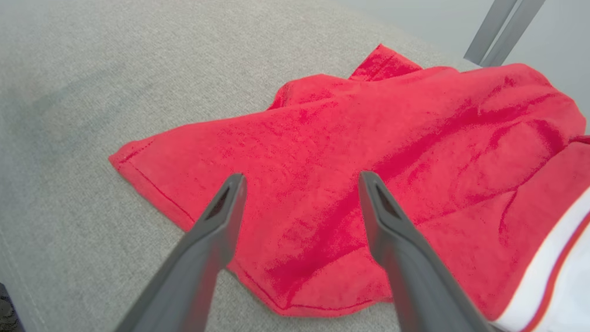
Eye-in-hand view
**Question:** What's the distance from my viewpoint to the garment located at 385,141 (centimeters)?
**Answer:** 18.7

**Question:** What's the distance from my viewpoint to the spot at pixel 306,25 (centimeters)?
**Answer:** 35.1

**Question:** What's the distance from my viewpoint to the spot at pixel 252,104 (centimeters)?
**Answer:** 24.5

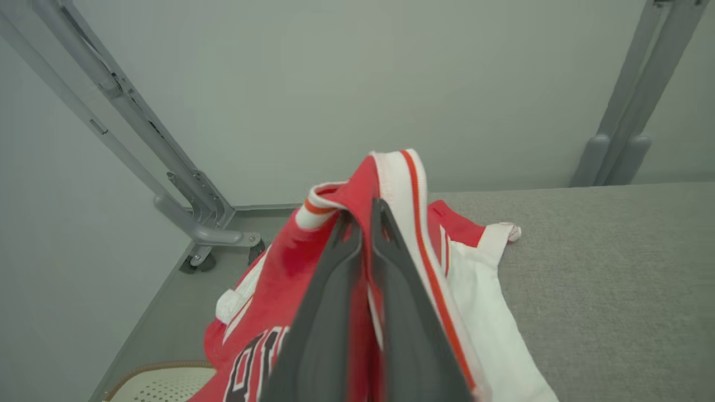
**Question:** What's the distance from my viewpoint to the floor located at 168,312 (centimeters)?
**Answer:** 73.7

**Question:** What's the distance from my viewpoint to the spot at pixel 640,237 (centimeters)?
**Answer:** 23.6

**Question:** What's the distance from my viewpoint to the slanted strut located at 134,123 (centimeters)?
**Answer:** 63.0

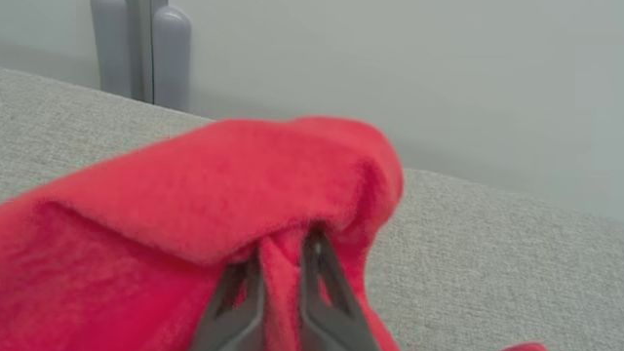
**Question:** What's the distance from my viewpoint to the spot at pixel 517,323 (centimeters)?
**Answer:** 23.4

**Question:** What's the distance from my viewpoint to the spot at pixel 401,278 (centimeters)?
**Answer:** 23.0

**Question:** What's the distance from my viewpoint to the spot at pixel 32,3 (centimeters)?
**Answer:** 51.5

